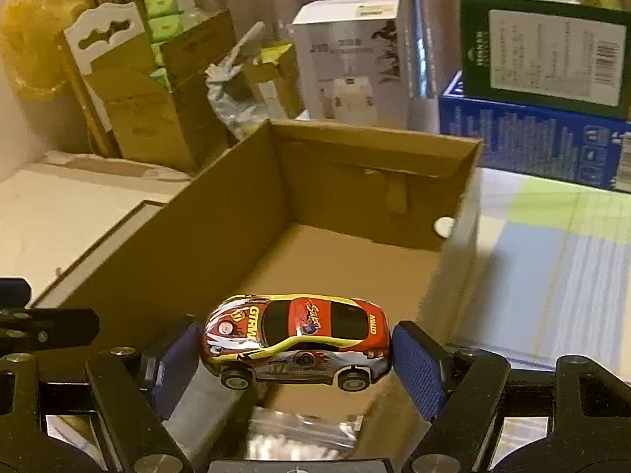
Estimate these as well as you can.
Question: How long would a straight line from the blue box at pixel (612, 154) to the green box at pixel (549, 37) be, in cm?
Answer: 15.6 cm

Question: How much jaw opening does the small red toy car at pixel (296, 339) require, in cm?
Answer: 2.5 cm

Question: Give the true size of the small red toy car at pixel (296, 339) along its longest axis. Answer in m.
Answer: 0.052 m

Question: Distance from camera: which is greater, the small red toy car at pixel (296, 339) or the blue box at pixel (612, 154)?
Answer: The blue box

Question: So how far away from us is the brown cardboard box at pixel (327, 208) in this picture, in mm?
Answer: 500 mm

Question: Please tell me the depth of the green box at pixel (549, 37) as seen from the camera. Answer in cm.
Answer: 42.9 cm

